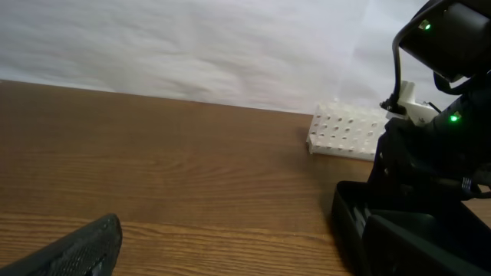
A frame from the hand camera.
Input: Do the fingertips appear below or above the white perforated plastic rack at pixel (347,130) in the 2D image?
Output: Below
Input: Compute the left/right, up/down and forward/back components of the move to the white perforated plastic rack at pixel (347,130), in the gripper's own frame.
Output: Right 7.4 in, then down 4.6 in, then forward 14.0 in
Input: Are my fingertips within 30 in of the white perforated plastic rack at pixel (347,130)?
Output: Yes
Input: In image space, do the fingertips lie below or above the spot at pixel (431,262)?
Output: Above
